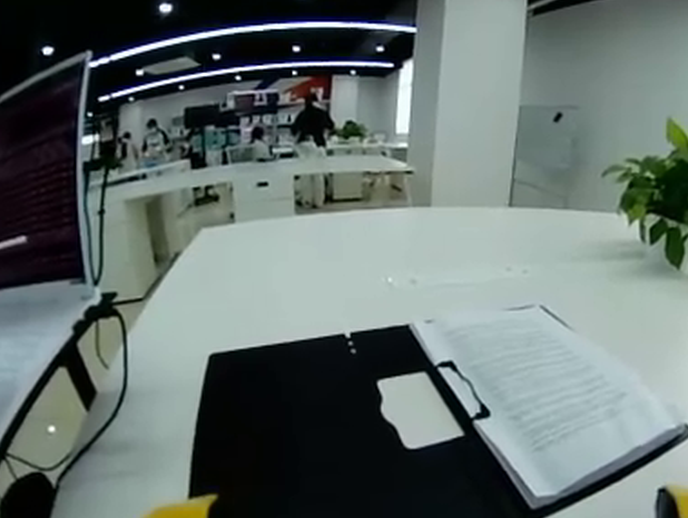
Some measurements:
the spot at pixel (393, 315) range from camera ... 539 mm
the folder seen at (311, 473) range from camera ... 284 mm
the potted plant seen at (681, 200) range from camera ... 631 mm
the spot at pixel (505, 55) range from camera ... 2622 mm
the spot at pixel (331, 82) range from camera ... 6872 mm
the spot at pixel (262, 213) range from camera ... 2433 mm
the spot at pixel (122, 438) distance to camera ... 330 mm
